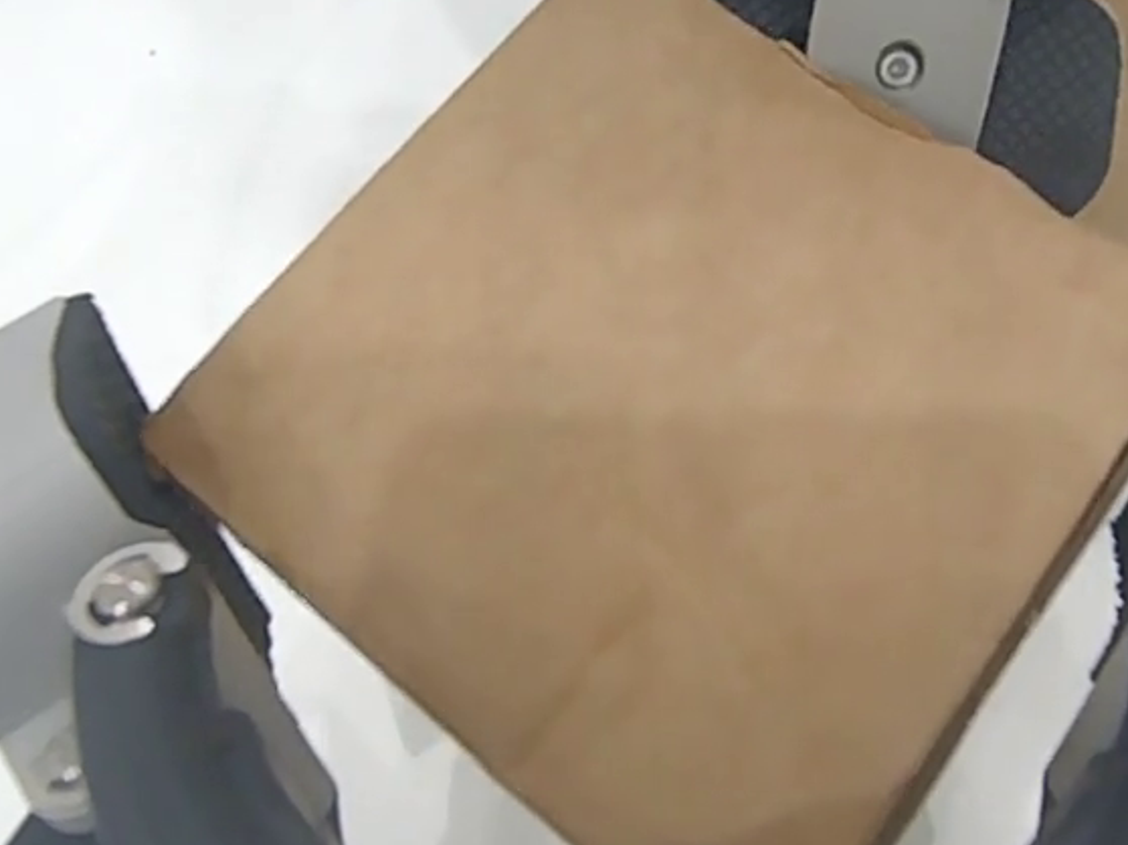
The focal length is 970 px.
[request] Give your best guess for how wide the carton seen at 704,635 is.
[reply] 8.1 cm
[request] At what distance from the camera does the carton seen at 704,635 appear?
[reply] 8.4 cm
